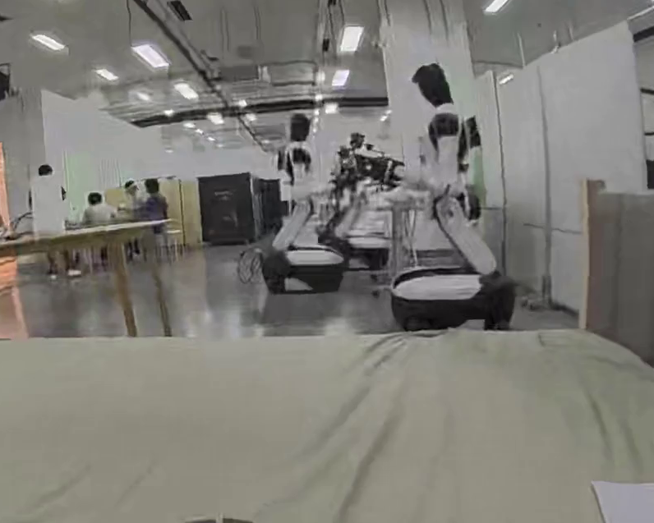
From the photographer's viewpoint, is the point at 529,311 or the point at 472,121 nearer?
the point at 472,121

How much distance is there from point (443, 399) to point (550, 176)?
2967mm

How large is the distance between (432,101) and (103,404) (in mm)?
2445

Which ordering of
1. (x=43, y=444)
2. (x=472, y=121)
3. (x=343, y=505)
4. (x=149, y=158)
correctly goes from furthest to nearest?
(x=149, y=158) > (x=472, y=121) > (x=43, y=444) > (x=343, y=505)

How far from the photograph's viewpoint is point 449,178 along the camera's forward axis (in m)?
2.451

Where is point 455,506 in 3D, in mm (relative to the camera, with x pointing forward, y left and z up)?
(451, -151, -256)

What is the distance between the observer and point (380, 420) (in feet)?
2.196

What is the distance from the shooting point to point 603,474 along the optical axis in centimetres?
48.8

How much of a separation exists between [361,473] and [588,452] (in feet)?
1.038

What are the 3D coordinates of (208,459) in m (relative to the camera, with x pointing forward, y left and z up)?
(0.550, 0.148, -0.256)

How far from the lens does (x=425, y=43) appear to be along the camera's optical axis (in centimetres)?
578.8

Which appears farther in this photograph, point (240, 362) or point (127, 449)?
point (240, 362)

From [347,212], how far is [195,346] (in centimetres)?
432.5

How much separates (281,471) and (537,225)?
3400 mm

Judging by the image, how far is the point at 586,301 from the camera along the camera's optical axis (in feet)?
3.687

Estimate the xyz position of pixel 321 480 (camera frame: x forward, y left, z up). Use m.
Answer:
(0.507, -0.002, -0.254)

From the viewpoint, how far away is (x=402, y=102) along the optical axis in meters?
5.936

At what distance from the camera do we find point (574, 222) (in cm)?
293.0

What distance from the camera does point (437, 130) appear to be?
96.17 inches

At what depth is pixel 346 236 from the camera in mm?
5192

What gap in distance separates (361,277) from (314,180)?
1.262m

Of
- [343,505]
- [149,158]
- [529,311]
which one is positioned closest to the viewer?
[343,505]
